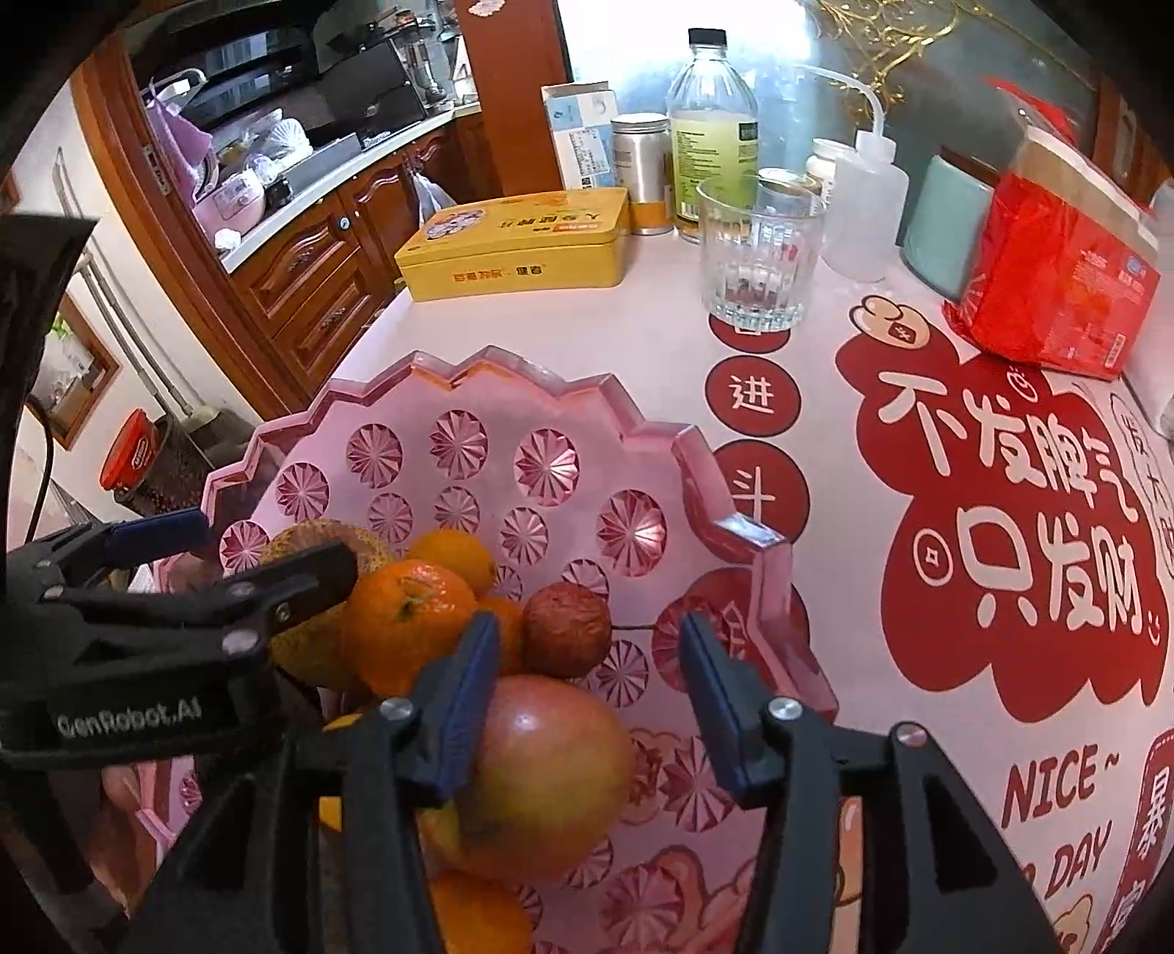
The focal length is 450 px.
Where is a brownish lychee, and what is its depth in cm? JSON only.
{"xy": [566, 628], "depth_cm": 13.5}
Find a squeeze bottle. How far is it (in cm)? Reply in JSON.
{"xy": [870, 199], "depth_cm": 23.1}
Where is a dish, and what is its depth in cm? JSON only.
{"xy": [470, 368], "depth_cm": 17.1}
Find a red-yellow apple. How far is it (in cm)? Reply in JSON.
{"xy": [551, 778], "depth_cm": 9.3}
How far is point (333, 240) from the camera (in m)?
0.954
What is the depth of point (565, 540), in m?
0.169
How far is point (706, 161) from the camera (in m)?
0.258
